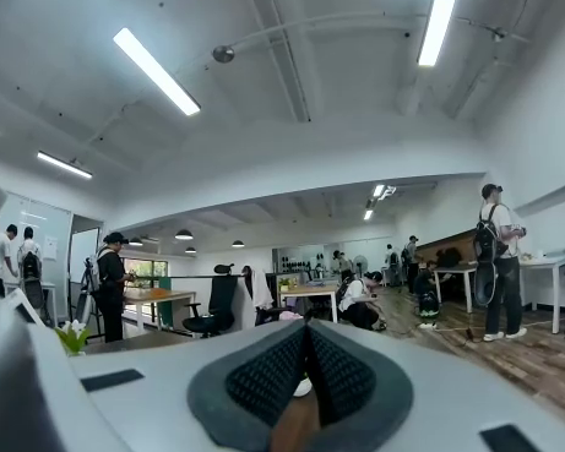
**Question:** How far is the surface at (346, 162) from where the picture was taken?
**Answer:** The z-distance from the camera to the surface at (346, 162) is 248.2cm.

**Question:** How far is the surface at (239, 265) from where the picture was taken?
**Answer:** The z-distance from the camera to the surface at (239, 265) is 563.8cm.

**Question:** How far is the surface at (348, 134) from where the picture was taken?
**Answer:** The z-distance from the camera to the surface at (348, 134) is 255.3cm.

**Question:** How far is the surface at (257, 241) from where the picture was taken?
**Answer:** The z-distance from the camera to the surface at (257, 241) is 561.1cm.

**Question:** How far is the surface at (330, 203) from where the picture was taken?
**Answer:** The z-distance from the camera to the surface at (330, 203) is 493.3cm.

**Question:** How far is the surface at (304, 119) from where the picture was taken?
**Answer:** The z-distance from the camera to the surface at (304, 119) is 278.4cm.

